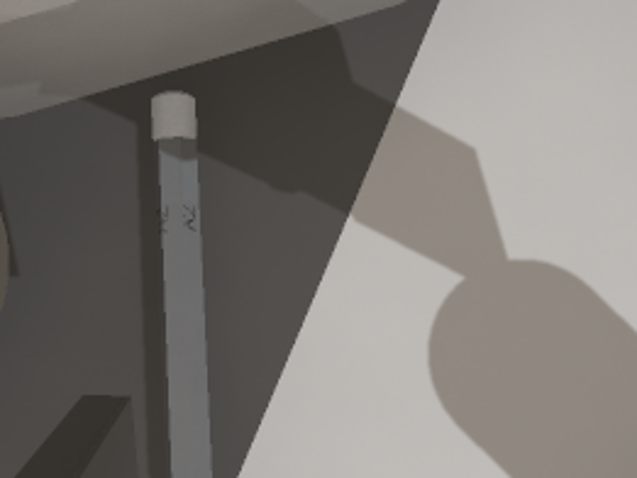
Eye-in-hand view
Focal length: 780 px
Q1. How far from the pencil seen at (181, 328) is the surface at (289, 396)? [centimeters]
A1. I'd say 2.9 cm.

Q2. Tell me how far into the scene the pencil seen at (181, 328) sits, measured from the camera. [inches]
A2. It's about 6.8 in away.

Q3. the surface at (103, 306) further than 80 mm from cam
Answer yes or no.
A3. yes

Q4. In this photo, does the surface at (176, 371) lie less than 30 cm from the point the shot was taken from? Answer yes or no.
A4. yes

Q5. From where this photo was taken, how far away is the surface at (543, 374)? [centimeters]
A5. The camera is 17.4 cm from the surface at (543, 374).

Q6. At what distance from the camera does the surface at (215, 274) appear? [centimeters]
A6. Roughly 18.4 cm.

